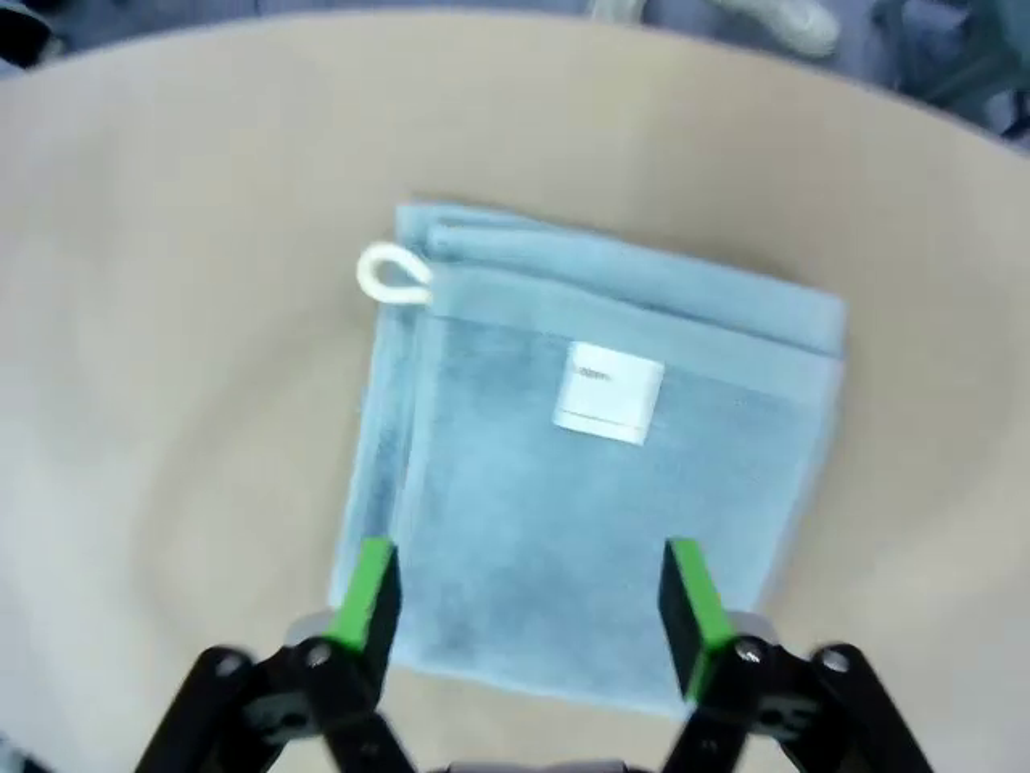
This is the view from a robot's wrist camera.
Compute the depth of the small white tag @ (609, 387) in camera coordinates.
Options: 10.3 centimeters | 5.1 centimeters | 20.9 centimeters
20.9 centimeters
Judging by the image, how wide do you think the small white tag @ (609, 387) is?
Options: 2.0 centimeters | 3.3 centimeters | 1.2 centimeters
3.3 centimeters
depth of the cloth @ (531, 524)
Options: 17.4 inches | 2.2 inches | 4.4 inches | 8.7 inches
8.7 inches
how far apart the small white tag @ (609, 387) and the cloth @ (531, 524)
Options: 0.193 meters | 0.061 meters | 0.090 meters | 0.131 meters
0.061 meters
